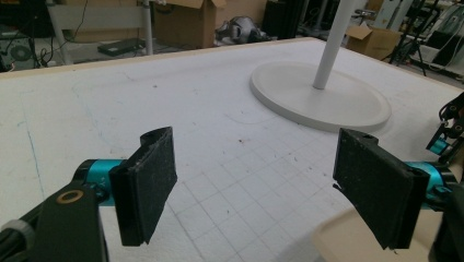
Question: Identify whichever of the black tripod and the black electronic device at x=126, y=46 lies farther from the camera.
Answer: the black tripod

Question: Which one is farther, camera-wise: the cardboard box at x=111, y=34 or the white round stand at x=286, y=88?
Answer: the cardboard box

